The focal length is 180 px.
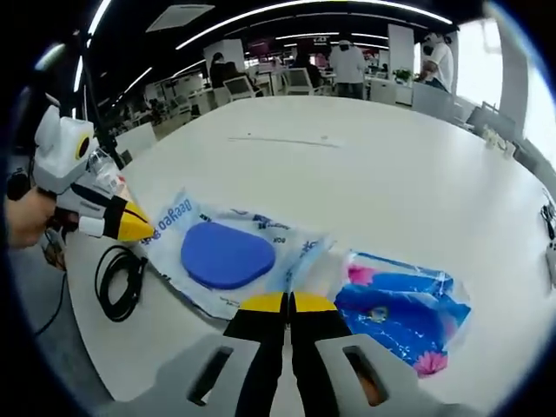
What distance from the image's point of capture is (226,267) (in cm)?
17.0

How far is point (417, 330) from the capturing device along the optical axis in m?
0.10

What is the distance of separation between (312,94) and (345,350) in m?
2.70

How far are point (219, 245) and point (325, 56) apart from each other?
3.38 metres

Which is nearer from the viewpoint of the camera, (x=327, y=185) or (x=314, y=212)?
(x=314, y=212)

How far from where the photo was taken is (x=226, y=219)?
0.731 ft

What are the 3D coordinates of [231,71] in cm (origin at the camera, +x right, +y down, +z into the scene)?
(-83.0, -212.2, 209.7)

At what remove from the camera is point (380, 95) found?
6.775 ft

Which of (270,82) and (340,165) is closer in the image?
(340,165)

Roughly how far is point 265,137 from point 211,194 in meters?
0.22

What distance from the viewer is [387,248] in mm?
176

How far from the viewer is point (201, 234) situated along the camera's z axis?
0.20m

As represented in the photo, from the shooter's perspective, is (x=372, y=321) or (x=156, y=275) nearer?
(x=372, y=321)

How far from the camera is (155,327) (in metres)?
0.13

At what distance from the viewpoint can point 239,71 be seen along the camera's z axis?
2.07 metres

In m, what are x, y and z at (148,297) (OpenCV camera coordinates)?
(-0.164, 0.104, 0.155)

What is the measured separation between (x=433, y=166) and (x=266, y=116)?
523 millimetres
